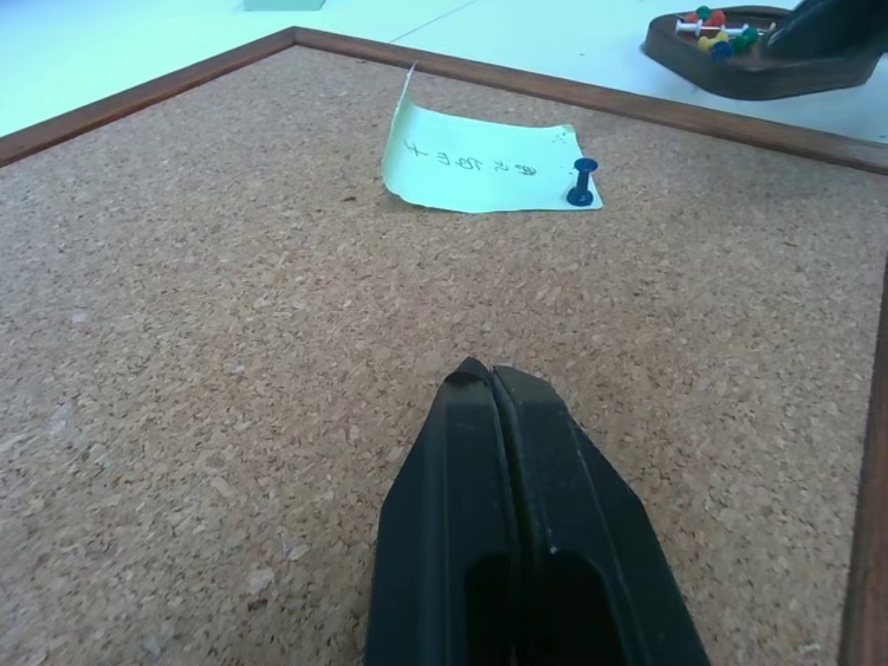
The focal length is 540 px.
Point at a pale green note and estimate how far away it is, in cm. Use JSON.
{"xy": [451, 163], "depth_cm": 19.4}
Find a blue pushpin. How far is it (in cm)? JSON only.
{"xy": [580, 194], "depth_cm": 17.8}
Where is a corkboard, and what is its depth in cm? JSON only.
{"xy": [236, 325], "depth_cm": 14.0}
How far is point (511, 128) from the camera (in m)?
0.21
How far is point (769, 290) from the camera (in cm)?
14.7
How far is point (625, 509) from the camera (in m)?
0.07
